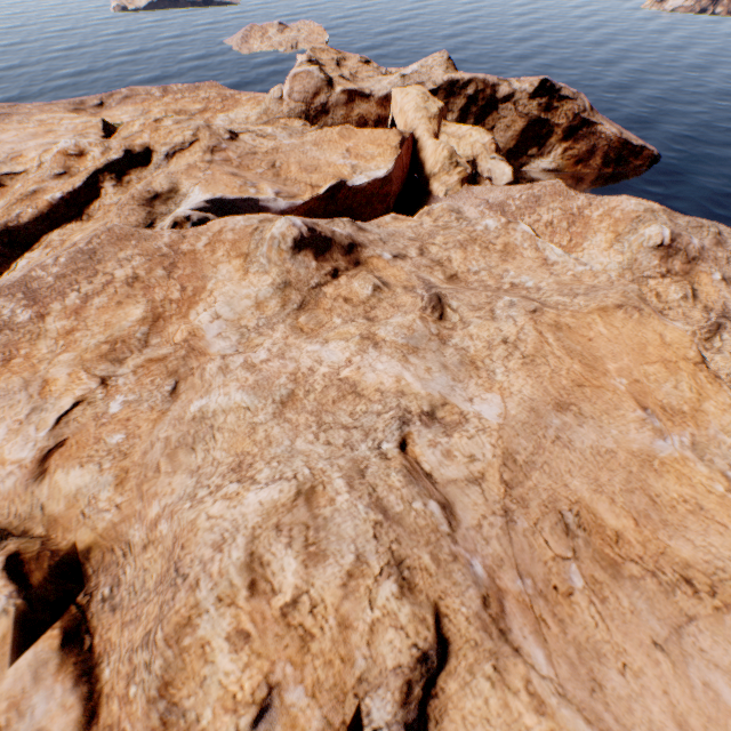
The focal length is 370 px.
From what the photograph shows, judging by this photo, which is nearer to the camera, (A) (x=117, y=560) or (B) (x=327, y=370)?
(A) (x=117, y=560)

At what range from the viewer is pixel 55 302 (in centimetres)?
1847

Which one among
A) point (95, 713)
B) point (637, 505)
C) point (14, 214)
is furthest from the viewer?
point (14, 214)

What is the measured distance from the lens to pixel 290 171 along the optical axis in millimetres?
34219

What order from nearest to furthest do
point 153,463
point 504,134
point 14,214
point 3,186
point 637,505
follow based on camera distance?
point 637,505 → point 153,463 → point 14,214 → point 3,186 → point 504,134

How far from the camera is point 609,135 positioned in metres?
50.0

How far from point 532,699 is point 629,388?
1145cm

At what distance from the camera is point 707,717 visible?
8.84m

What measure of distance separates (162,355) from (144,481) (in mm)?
6613

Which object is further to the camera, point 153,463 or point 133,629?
point 153,463

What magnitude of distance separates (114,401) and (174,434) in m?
3.67

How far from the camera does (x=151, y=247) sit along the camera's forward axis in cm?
2144

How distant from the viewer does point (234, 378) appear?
54.6 ft

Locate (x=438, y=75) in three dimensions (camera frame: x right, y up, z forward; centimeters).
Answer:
(962, 3840, 4847)

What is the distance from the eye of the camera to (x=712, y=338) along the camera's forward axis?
25.0 meters

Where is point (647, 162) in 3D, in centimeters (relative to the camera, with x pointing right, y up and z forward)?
(4001, 2881, 5194)

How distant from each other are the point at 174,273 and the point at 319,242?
838 cm

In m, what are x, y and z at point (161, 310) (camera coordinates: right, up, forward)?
(-10.72, 2.91, 19.22)

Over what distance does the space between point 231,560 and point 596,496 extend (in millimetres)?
12043

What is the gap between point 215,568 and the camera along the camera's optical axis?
9.73 meters

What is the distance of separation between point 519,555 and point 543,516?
1.76 m

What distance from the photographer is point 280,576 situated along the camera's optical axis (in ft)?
31.9
